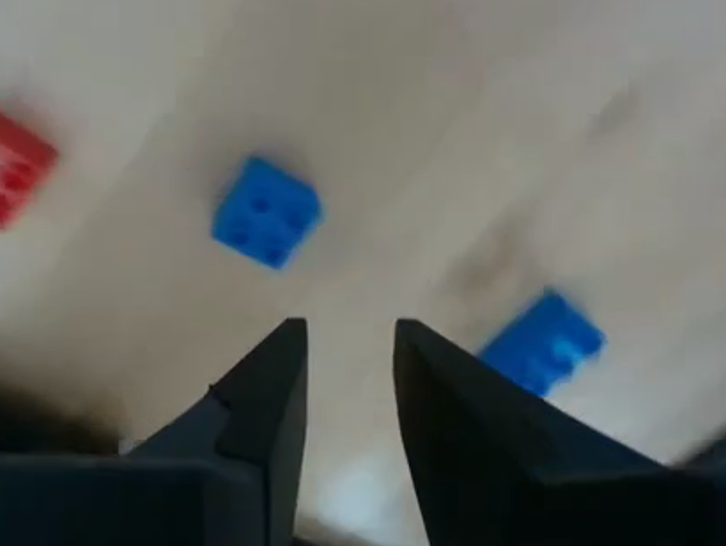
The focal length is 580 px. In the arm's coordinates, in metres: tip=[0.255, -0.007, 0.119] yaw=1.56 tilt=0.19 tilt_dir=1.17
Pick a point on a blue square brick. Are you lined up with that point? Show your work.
Blue square brick: at (264, 211)
Going straight down, the gripper lands at: (264, 159)
Error right in the picture ≈ -0.002 m
Error up in the picture ≈ -0.017 m
Picture right, in the arm's axes = (cos(yaw), sin(yaw)) = (cos(1.56), sin(1.56)) = (0.011, 1.000)
Picture up, in the arm's axes = (-sin(yaw), cos(yaw)) = (-1.000, 0.011)
Move = error right × picture right + error up × picture up = -0.002 × (0.011, 1.000) + (-0.017) × (-1.000, 0.011) = (0.017, -0.002) m
Target = tip + move = (0.255, -0.007) + (0.017, -0.002) = (0.272, -0.009) m
Length of the move = √(0.017² + (-0.002)²) = 0.017 m
Lined up (within 0.02 m)? 0.017 < 0.02, so yes
